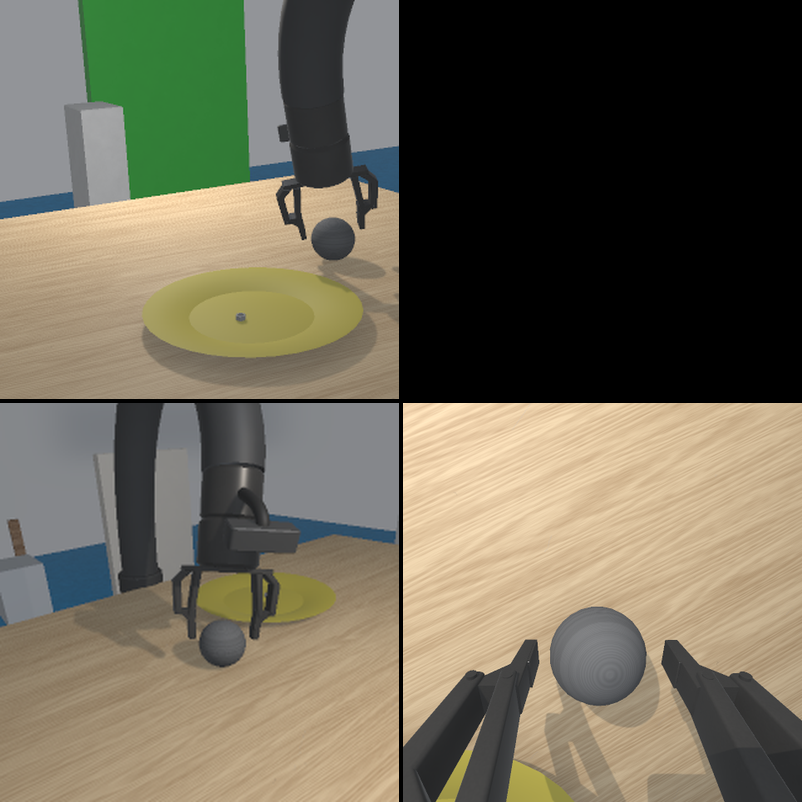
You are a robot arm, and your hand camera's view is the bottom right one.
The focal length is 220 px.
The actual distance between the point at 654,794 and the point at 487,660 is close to eighteen centimetres.
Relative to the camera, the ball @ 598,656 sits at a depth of eleven centimetres.
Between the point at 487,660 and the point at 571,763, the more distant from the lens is the point at 571,763.
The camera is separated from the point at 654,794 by nineteen centimetres.
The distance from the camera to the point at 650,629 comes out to seventeen centimetres.
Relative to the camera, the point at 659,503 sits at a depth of sixteen centimetres.
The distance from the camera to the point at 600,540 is fifteen centimetres.
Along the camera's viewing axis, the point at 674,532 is seventeen centimetres out.
